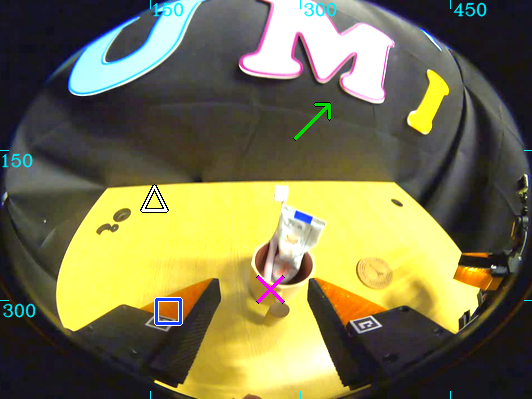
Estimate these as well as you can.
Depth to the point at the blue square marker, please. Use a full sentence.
From where the picture was taken, the point at the blue square marker is about 75 mm away.
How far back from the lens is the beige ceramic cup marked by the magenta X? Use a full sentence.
Looking through the camera, the beige ceramic cup marked by the magenta X is about 172 mm away.
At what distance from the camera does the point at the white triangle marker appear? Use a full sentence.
In camera coordinates, the point at the white triangle marker has a depth of 408 mm.
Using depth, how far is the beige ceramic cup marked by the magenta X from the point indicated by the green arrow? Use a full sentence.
In the real scene, the beige ceramic cup marked by the magenta X and the point indicated by the green arrow are separated by 398 mm, point to point.
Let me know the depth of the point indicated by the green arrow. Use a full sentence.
Measured from the camera, the point indicated by the green arrow is 316 mm away.
